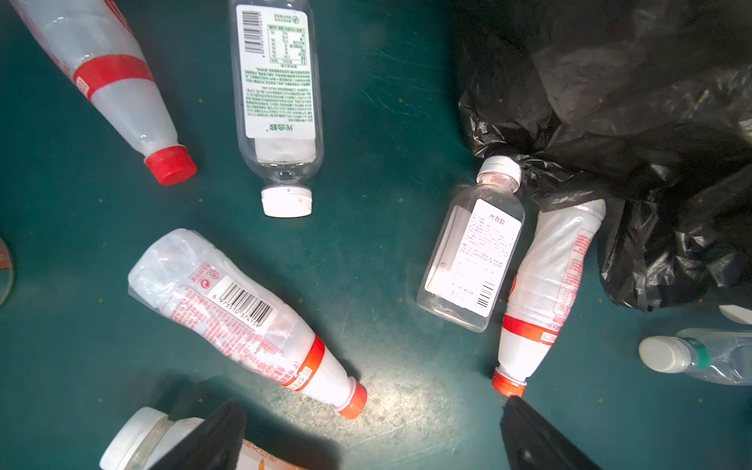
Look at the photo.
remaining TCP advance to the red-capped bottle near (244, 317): 9.0cm
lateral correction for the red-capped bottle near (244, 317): left
